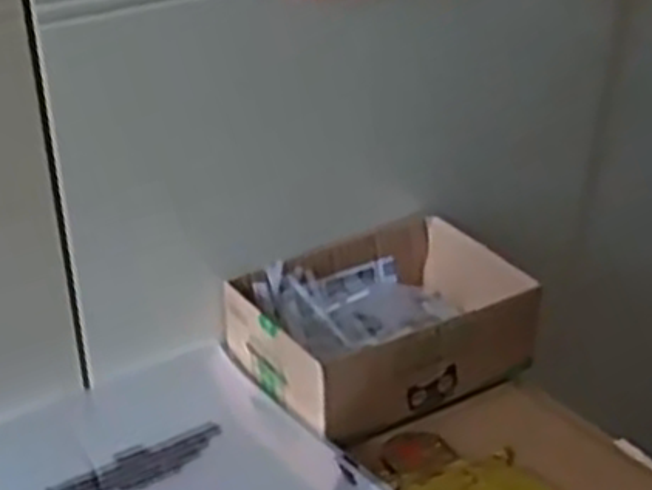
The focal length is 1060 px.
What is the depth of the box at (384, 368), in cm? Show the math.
Endpoints: (247, 376), (533, 277)
Physical size ≈ 21.2 cm
Apparent size = √((533 − 247)² + (376 − 277)²) = 303 px
Distance from the camera = focal length × physical size / apparent size = 1060 × 21.2 / 303 = 74.2 cm
